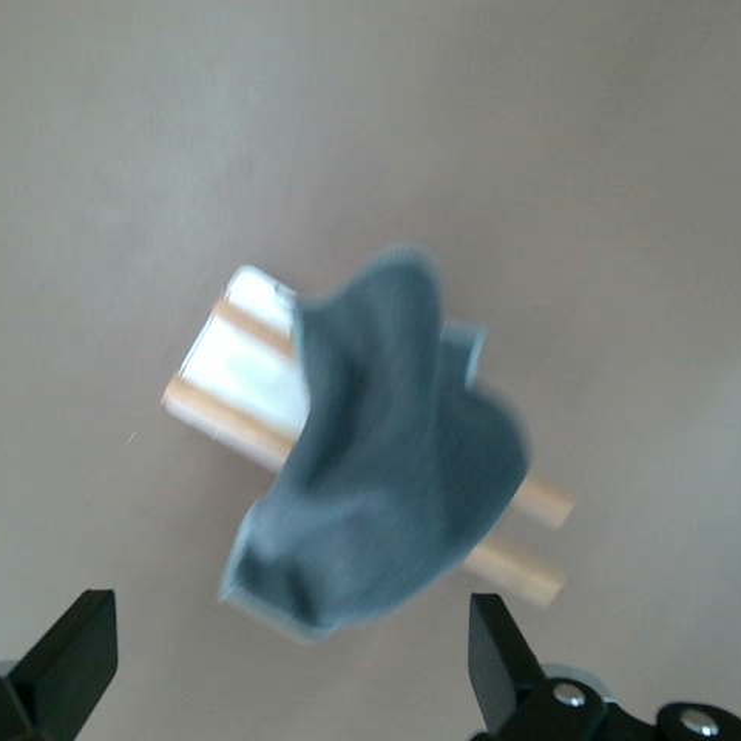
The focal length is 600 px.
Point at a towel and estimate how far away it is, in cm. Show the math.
Location: (374, 470)
Edges: (347, 625), (438, 291)
Apparent span = sqrt((438 - 347)**2 + (625 - 291)**2) = 346 px
True span ~ 17.9 cm
Depth = focal length * true span / apparent span = 600 * 17.9 / 346 = 31.0 cm
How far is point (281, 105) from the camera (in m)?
0.395
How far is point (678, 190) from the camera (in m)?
0.448
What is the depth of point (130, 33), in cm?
37.4
